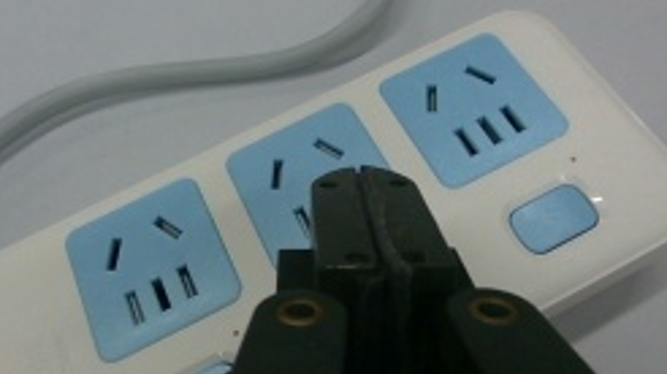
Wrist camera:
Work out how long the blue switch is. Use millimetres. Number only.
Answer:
19
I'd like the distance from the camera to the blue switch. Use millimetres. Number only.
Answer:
128
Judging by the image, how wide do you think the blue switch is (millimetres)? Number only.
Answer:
11
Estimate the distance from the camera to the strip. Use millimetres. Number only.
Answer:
132
